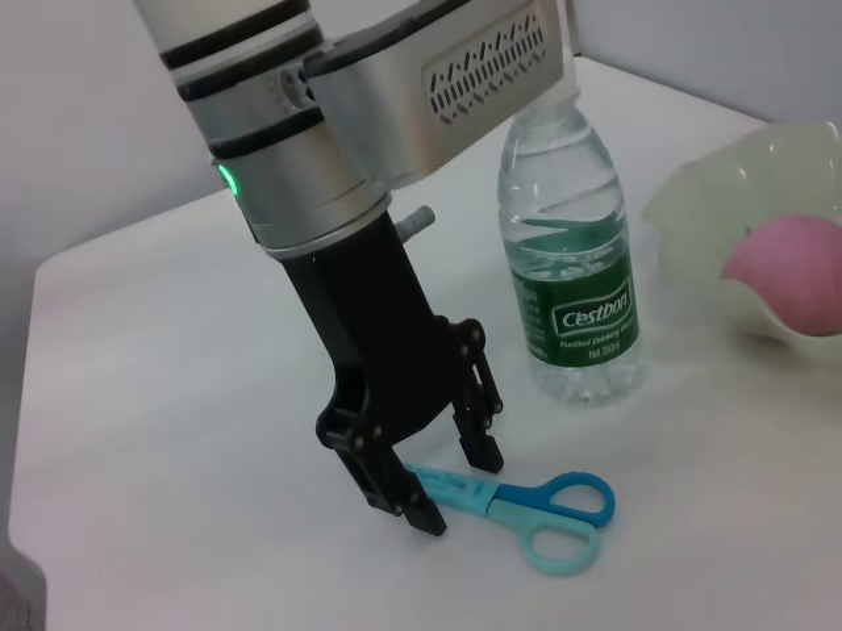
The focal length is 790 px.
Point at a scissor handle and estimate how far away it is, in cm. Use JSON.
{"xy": [524, 519], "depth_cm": 36.1}
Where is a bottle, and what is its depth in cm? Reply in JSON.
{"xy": [562, 209], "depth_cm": 35.8}
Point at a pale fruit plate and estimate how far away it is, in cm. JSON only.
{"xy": [779, 171], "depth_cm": 49.6}
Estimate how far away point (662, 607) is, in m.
0.315
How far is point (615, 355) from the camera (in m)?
0.400
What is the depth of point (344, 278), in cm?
29.0
